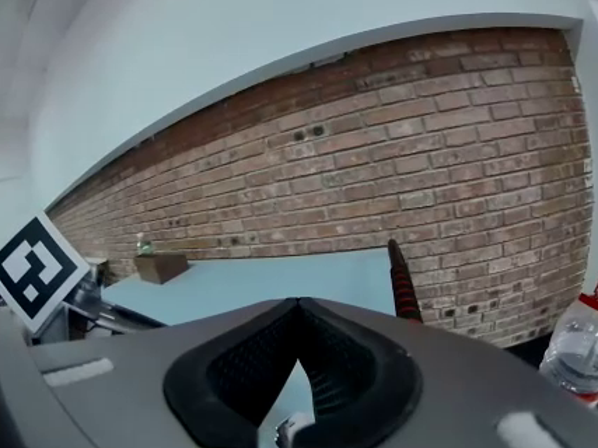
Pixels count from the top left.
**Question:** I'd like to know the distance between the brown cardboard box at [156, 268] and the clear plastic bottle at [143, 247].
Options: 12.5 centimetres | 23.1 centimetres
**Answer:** 23.1 centimetres

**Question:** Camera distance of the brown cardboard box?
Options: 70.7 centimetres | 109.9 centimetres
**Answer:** 70.7 centimetres

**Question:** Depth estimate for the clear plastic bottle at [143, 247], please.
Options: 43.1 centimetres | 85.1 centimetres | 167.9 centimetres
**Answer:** 85.1 centimetres

